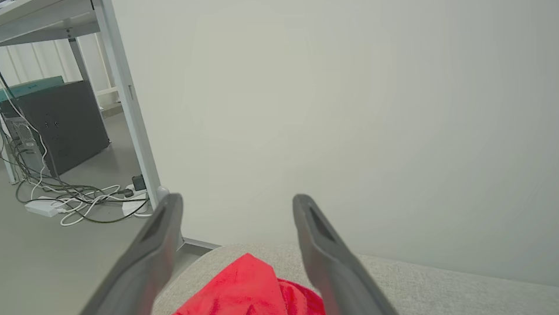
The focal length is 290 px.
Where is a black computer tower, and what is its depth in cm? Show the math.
Pixel: (60, 108)
Edges: (42, 89), (67, 169)
Size in pixels = √((67 − 42)² + (169 − 89)²) = 84 px
Physical size ≈ 44.0 cm
Distance from the camera = focal length × physical size ÷ size in pixels = 290 × 44.0 ÷ 84 = 151.9 cm
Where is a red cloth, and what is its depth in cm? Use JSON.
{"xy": [250, 307], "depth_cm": 19.0}
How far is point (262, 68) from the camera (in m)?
0.50
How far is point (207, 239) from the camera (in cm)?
79.6
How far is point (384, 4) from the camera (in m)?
0.38
